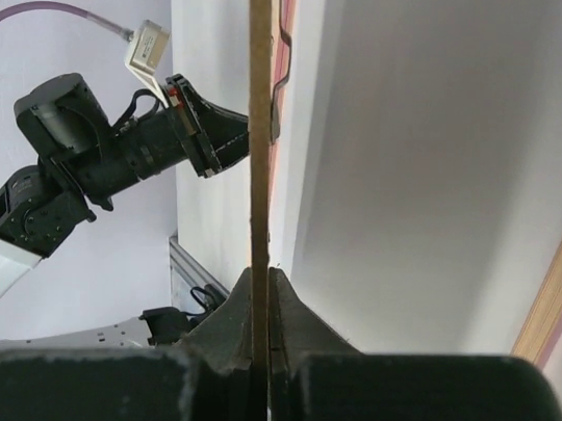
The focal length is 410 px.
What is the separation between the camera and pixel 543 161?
26.9cm

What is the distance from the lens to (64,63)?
69.0cm

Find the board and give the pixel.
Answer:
(259, 131)

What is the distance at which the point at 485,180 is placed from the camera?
302 millimetres

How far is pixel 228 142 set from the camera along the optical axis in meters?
0.42

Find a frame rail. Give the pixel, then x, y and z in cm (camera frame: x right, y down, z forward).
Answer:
(560, 285), at (18.3, 4.9, 26.7)

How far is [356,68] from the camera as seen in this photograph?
39.5 cm

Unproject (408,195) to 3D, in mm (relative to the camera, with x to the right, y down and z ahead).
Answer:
(111, -13, 361)

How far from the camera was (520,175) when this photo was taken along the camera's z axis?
281 millimetres

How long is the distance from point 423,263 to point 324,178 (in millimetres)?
146

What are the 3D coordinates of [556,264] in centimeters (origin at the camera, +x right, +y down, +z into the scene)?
(18.0, 3.5, 26.9)

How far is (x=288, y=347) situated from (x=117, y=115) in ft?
2.58

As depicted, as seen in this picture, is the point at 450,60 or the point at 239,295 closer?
the point at 239,295

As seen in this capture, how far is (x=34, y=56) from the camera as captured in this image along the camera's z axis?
0.66 m

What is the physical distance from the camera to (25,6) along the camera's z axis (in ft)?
2.09

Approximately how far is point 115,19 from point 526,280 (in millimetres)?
741

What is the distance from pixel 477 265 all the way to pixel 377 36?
21.6cm

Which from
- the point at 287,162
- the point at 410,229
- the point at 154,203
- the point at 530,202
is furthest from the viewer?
the point at 154,203

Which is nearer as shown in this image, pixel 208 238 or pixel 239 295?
pixel 239 295
